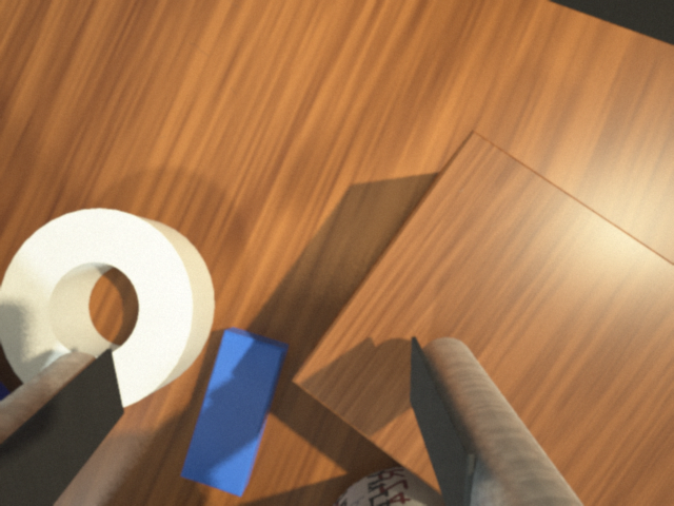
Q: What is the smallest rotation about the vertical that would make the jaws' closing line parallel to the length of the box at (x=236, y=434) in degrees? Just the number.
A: 72
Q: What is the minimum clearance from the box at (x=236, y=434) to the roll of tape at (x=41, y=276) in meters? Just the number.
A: 0.008
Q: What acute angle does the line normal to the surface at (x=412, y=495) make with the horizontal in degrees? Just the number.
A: 0
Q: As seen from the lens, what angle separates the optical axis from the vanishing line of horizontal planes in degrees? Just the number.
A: 85
